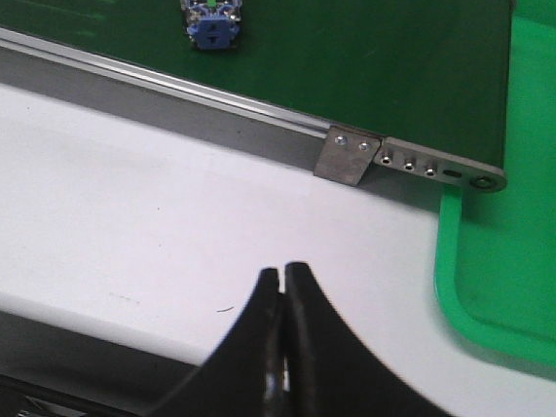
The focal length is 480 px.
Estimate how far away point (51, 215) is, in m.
0.321
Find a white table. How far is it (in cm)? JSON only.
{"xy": [117, 212], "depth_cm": 32.7}
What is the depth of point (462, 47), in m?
0.335
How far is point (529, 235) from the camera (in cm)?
35.4
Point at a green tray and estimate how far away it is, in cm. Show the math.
Position in the image: (517, 271)
Edge pixels: (514, 1), (514, 356)
Size in pixels = 356 - 1 = 355 px
Physical size ~ 25.0 cm
Distance = focal length * physical size / size in pixels = 480 * 25.0 / 355 = 33.8 cm
